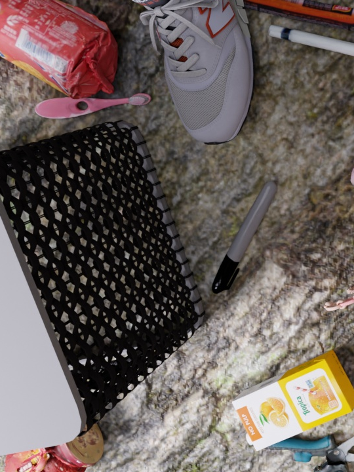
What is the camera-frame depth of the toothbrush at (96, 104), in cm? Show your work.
Opposite edges: (34, 109), (149, 102)
Real span across the view ~ 12.0 cm
Apparent span = sqrt((149 - 34)**2 + (109 - 102)**2) = 115 px
Focal length ~ 600 px
Depth = focal length * real span / apparent span = 600 * 12.0 / 115 = 62.6 cm
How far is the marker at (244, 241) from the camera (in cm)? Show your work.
Opposite edges: (273, 180), (216, 293)
Real span across the view ~ 13.2 cm
Apparent span = sqrt((273 - 216)**2 + (293 - 180)**2) = 127 px
Depth = focal length * real span / apparent span = 600 * 13.2 / 127 = 62.4 cm
